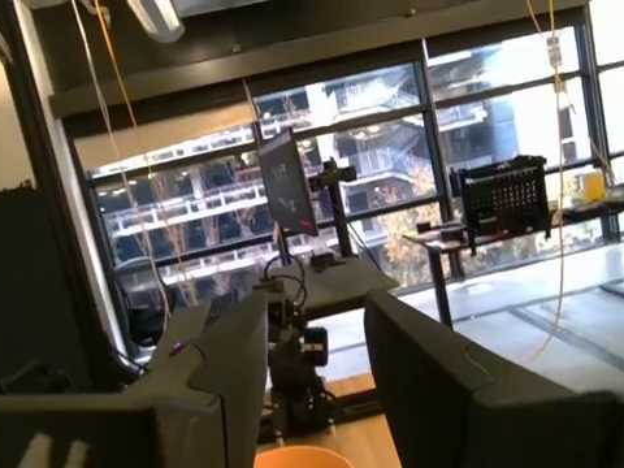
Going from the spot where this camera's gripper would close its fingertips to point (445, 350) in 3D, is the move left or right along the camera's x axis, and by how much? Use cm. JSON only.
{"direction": "right", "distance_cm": 2.0}

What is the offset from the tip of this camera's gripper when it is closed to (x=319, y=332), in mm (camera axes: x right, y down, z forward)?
(8, 143, 595)

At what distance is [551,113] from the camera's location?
425.8 cm

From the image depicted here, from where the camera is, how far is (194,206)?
3.83 meters

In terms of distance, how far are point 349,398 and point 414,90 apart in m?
3.62

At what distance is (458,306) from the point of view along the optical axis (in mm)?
3688

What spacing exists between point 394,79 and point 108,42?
2.57 metres

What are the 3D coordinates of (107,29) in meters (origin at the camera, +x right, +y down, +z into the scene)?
(-1.773, -1.773, 3.529)

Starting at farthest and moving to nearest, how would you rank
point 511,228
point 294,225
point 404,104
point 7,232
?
1. point 404,104
2. point 7,232
3. point 511,228
4. point 294,225

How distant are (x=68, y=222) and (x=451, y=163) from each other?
3937 mm

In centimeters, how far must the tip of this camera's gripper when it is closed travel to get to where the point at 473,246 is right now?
256.6

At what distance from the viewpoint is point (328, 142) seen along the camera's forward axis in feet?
13.11

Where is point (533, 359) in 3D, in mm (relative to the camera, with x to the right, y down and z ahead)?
(1332, 759, 2655)

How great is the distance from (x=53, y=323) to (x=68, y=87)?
202.6 centimetres

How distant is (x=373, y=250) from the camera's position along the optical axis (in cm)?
416.9

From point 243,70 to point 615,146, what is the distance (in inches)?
144.35

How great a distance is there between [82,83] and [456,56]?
340.2 centimetres

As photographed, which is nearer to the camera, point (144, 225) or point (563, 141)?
point (144, 225)

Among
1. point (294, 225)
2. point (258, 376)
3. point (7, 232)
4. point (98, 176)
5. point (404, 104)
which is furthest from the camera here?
point (404, 104)

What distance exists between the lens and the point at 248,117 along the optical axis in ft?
12.36

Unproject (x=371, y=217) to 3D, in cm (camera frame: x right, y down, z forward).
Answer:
(55.9, -15.7, 415.3)

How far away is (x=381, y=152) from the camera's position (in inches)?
160.97

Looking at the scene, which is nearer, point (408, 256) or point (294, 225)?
point (294, 225)

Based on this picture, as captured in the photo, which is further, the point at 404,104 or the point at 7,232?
the point at 404,104

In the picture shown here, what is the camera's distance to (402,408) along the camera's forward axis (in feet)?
0.27

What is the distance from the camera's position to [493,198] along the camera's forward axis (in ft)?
8.05

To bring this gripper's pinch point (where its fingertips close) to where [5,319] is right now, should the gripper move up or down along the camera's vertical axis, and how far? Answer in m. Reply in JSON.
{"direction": "down", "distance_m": 0.581}
